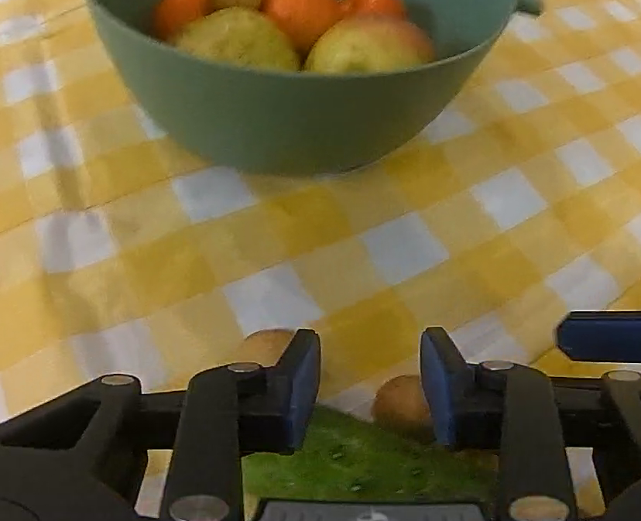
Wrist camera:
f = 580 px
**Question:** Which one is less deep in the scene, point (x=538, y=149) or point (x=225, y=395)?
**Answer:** Point (x=225, y=395)

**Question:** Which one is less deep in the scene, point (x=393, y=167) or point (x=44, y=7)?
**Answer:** Point (x=393, y=167)

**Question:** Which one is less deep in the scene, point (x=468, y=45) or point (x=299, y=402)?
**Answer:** Point (x=299, y=402)

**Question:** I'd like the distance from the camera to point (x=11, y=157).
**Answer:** Around 24.2 cm

